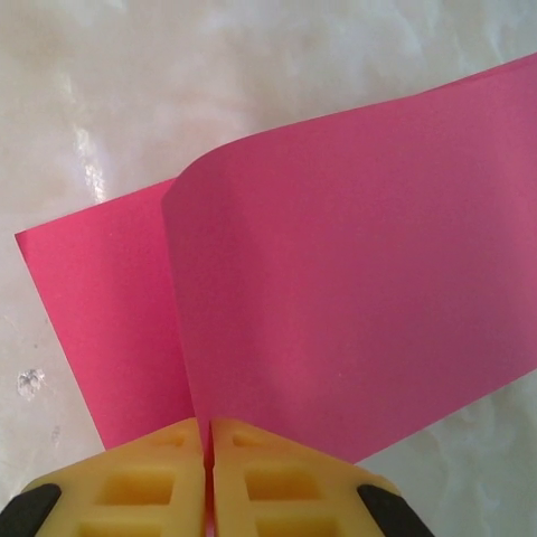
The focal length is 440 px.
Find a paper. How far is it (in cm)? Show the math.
Pixel: (357, 304)
Edge pixels: (288, 127), (382, 448)
Apparent span = √((382 − 288)² + (448 − 127)²) = 334 px
True span ≈ 10.2 cm
Distance from the camera = focal length × true span / apparent span = 440 × 10.2 / 334 = 13.4 cm
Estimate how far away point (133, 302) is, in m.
0.119
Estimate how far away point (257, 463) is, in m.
0.070
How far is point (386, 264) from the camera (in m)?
0.133
